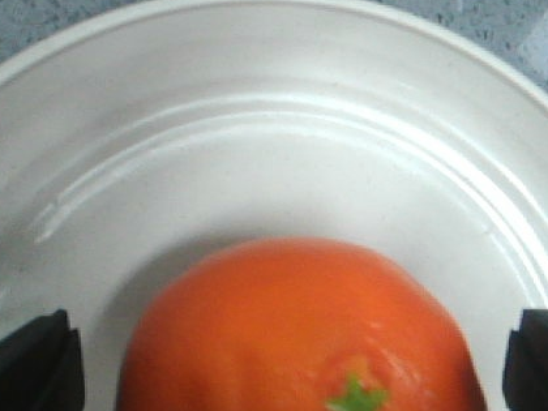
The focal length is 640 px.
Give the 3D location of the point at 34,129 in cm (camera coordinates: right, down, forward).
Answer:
(-5.2, -1.7, 14.2)

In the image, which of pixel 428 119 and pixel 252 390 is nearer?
pixel 252 390

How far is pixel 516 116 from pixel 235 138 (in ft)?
0.24

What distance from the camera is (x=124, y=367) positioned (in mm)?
115

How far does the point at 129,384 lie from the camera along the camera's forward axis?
11.0 centimetres

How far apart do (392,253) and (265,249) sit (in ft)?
0.21

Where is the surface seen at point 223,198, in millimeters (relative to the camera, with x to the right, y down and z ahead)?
(-13, -2, 163)

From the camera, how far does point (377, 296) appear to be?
0.11 metres

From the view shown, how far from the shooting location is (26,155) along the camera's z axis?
0.15 m

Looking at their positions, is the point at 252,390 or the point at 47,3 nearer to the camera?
the point at 252,390

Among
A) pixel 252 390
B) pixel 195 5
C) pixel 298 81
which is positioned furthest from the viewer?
pixel 298 81

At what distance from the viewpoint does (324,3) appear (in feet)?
0.50

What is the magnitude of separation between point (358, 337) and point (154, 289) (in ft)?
0.21

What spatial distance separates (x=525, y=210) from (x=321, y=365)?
10.0 centimetres

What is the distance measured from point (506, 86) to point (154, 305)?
105 mm

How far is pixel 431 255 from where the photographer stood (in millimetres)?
174

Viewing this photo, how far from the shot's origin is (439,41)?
15.9 cm

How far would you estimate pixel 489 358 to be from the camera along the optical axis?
6.72 inches

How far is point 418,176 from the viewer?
0.576 ft

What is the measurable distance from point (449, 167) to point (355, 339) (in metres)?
0.09

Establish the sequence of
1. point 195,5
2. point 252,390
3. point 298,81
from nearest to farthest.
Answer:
1. point 252,390
2. point 195,5
3. point 298,81

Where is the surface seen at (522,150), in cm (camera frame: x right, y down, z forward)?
(6.6, -1.5, 17.0)

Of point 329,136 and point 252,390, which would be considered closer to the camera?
point 252,390
